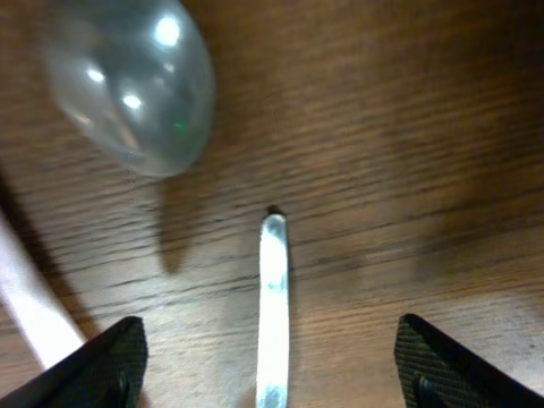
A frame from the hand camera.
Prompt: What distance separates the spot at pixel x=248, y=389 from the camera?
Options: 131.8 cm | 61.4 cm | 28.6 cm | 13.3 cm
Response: 13.3 cm

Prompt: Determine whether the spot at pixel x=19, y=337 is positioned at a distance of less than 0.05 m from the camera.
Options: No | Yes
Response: No

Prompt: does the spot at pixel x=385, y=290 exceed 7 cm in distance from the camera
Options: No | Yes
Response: Yes

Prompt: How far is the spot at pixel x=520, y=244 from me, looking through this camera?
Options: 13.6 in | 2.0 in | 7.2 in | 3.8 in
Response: 3.8 in

